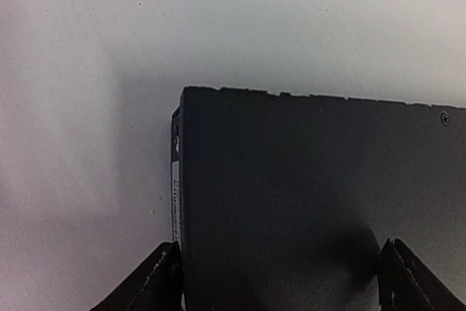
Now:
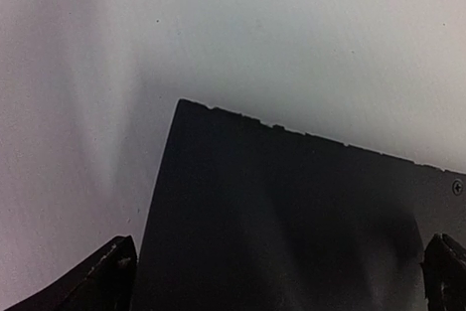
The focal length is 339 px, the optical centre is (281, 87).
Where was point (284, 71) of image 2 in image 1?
[270, 37]
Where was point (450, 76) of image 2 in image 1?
[412, 19]
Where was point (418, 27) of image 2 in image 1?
out of view
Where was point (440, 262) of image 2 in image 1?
on the gripper
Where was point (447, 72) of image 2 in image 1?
[408, 15]
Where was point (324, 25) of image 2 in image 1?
out of view
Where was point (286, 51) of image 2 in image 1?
[267, 18]
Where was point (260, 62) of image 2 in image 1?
[246, 32]
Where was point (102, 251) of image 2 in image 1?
on the gripper
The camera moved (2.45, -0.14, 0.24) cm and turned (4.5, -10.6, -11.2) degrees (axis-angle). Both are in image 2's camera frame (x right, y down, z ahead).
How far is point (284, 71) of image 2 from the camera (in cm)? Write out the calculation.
Match in image 1: (270, 37)
Lens distortion: small
Without the rotation = (270, 37) rotated by (-4.5, 10.6, 11.2) degrees = (340, 68)
Disparity in x = 340 - 284 = 56 px
Pixels from centre = 340 - 281 = 59 px
Depth = (focal length × move right - pixels from centre × move ahead) / disparity = (339 × 2.45 - 59 × 0.24) / 56 = (830.55 - 14.16) / 56 = 816.39 / 56 = 14.6 cm
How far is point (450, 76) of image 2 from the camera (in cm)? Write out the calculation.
Match in image 1: (412, 19)
Lens distortion: too large to triangulate
Depth by eye ≈ 18.2 cm
